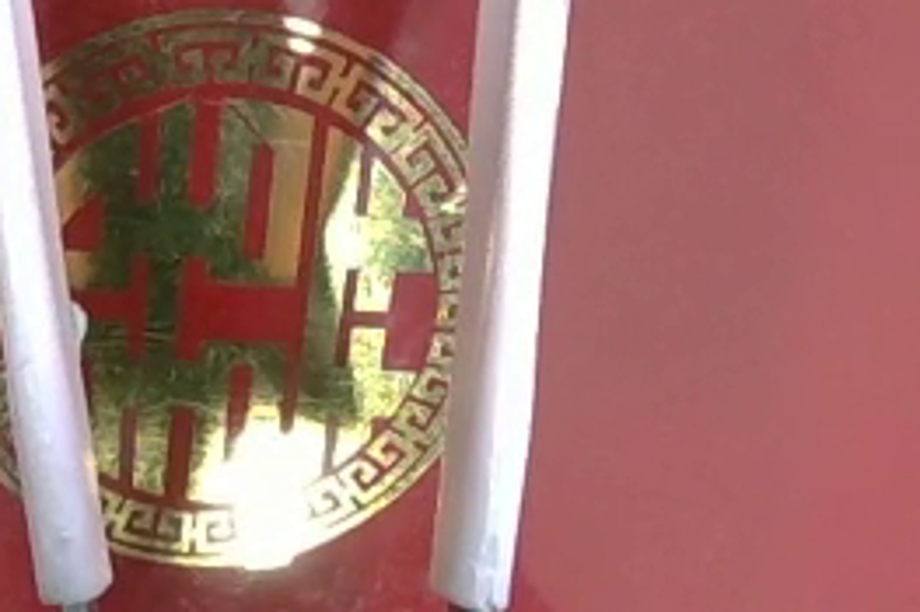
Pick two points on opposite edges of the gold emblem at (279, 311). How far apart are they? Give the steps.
True span ≈ 6.8 cm
Endpoints: (236, 13), (314, 542)
Apparent span = sqrt((314 - 236)^2 + (542 - 13)^2) = 535 px
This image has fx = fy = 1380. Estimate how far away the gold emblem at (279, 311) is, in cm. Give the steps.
Distance from the camera = focal length * true span / apparent span = 1380 * 6.8 / 535 = 17.5 cm
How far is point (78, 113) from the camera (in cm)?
15.4
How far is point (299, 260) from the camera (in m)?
0.17
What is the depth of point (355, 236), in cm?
16.6
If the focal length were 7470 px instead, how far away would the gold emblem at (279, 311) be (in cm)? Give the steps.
Distance from the camera = focal length * true span / apparent span = 7470 * 6.8 / 535 = 94.9 cm
